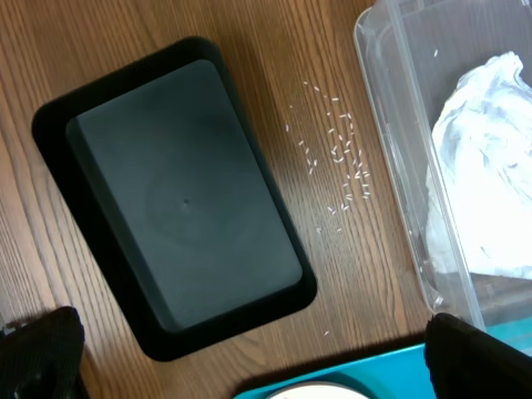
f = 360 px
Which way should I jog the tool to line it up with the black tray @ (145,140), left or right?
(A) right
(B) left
(B)
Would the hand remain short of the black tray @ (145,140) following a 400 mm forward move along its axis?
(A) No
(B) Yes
(A)
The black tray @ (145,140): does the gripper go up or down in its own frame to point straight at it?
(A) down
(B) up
(A)
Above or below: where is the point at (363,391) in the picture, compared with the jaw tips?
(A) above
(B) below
(B)
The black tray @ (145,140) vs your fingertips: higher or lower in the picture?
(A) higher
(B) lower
(A)
